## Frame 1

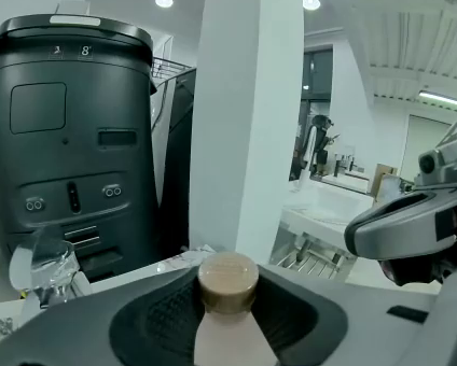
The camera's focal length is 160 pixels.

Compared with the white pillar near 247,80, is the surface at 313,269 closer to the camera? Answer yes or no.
No.
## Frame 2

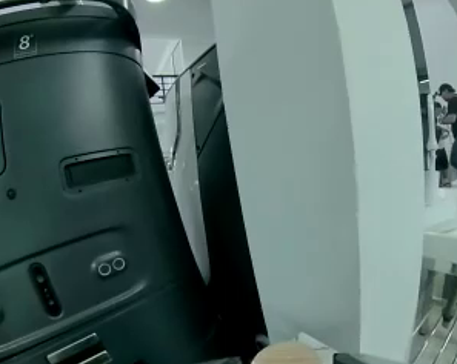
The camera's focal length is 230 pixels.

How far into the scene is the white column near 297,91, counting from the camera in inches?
About 10.3 inches.
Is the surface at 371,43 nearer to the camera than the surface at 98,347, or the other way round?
The surface at 371,43.
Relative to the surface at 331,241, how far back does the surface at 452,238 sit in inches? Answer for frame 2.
About 2.1 inches.
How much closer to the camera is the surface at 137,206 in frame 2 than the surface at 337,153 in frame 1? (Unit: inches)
149.9 inches.
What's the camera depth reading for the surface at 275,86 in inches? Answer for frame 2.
About 11.7 inches.
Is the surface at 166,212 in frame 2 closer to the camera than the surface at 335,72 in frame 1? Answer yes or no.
Yes.
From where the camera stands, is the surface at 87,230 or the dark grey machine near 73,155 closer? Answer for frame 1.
The dark grey machine near 73,155.
